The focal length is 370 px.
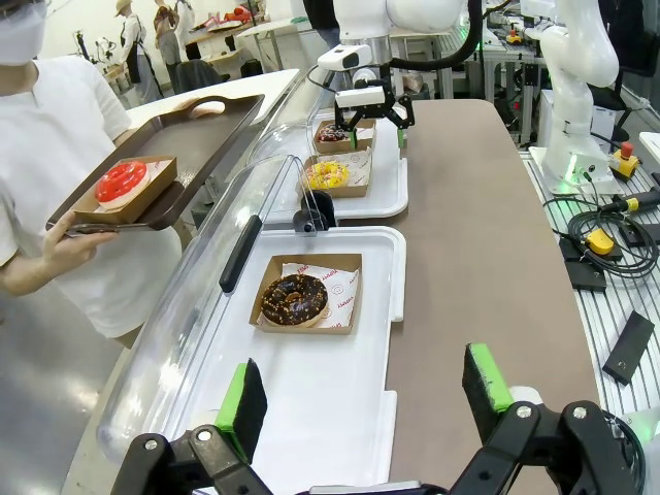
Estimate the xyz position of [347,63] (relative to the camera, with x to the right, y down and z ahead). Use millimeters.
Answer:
(30, -300, 541)

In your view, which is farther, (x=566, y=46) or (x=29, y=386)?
(x=29, y=386)

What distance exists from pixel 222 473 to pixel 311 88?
683mm

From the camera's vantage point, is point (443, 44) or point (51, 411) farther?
point (443, 44)

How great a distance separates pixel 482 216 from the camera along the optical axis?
0.609m

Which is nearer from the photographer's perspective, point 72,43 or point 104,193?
point 104,193

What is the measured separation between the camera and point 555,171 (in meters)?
0.848

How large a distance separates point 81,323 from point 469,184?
2206mm

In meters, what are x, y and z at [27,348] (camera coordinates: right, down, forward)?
(-1.955, 0.621, 1.805)

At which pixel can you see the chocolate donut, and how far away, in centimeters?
(294, 299), 51.1 centimeters

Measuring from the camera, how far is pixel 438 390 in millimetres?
408

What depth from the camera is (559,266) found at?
19.56 inches

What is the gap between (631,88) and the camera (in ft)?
10.170

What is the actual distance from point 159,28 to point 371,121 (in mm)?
4107

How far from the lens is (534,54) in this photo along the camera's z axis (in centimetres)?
193.0

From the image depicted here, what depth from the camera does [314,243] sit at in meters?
0.597

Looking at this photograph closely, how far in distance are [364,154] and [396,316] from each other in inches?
17.68

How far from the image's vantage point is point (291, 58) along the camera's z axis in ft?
10.983
